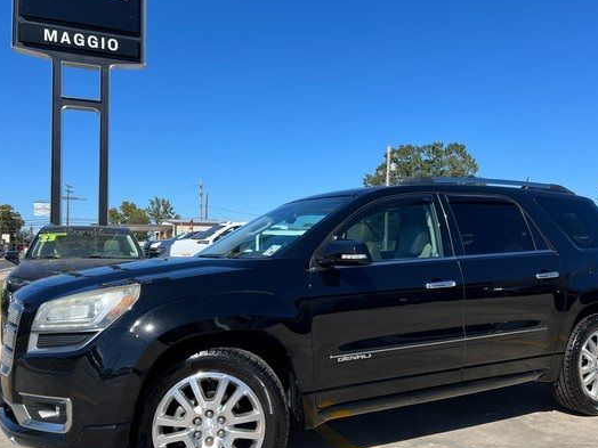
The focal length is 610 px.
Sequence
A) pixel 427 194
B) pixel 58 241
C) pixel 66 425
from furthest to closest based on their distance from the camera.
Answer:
1. pixel 58 241
2. pixel 427 194
3. pixel 66 425

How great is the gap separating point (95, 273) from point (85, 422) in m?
0.94

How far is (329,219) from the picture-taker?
4.01 meters

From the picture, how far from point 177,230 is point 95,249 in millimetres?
65362

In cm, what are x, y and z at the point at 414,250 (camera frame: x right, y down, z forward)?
(81, 18, 421)

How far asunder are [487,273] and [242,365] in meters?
1.95

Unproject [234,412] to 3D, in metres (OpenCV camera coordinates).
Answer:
(-0.37, 1.07, 3.42)

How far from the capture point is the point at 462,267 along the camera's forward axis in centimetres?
423

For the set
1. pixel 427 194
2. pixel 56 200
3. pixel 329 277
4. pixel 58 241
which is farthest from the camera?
pixel 56 200

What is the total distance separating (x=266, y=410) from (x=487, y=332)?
1.75 meters

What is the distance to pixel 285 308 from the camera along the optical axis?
354 cm

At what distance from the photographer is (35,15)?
1515 cm

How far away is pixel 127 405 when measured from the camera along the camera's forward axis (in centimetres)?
316

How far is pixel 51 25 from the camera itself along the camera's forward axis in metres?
15.3

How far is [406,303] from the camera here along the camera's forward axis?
154 inches

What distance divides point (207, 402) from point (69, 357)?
77 centimetres

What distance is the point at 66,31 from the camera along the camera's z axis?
50.5 ft

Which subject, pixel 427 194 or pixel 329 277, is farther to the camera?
pixel 427 194

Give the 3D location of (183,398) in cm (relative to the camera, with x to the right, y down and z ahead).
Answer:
(-63, 95, 330)

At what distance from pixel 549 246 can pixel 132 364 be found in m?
3.31

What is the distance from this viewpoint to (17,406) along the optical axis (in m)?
3.33

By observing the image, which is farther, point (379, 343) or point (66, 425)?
point (379, 343)

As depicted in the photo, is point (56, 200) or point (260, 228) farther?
point (56, 200)
